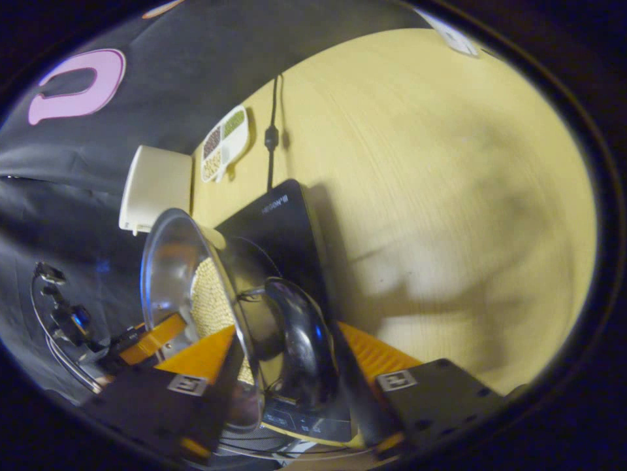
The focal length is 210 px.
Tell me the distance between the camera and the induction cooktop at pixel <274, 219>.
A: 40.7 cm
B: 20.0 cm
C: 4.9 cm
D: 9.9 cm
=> B
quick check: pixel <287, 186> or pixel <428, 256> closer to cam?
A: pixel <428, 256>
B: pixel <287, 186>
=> A
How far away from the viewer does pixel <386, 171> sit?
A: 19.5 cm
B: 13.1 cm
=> A
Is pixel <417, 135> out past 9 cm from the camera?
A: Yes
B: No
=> A
